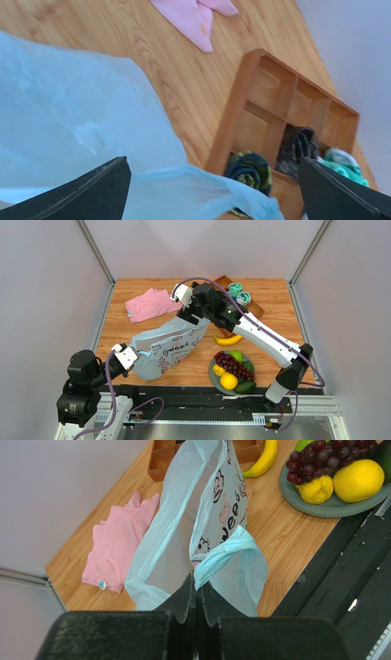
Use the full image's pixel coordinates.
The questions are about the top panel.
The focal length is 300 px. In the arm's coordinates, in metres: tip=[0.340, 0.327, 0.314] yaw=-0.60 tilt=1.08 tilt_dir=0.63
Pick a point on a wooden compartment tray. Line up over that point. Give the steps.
Wooden compartment tray: at (250, 111)
Going straight down, the gripper lands at: (102, 162)
Gap right in the image ~ 0.230 m
Gap up in the image ~ 0.081 m
Image right, in the arm's axes = (cos(yaw), sin(yaw)) = (cos(-0.60), sin(-0.60)) = (0.825, -0.565)
Image up, in the arm's axes = (-sin(yaw), cos(yaw)) = (0.565, 0.825)
Move = gap right * image right + gap up * image up = 0.230 * (0.825, -0.565) + 0.081 * (0.565, 0.825) = (0.236, -0.063) m
Target = tip + move = (0.340, 0.327) + (0.236, -0.063) = (0.576, 0.264) m
Length of the move = sqrt(0.236**2 + (-0.063)**2) = 0.244 m
Already lined up (within 0.02 m)? 0.244 >= 0.02, so no
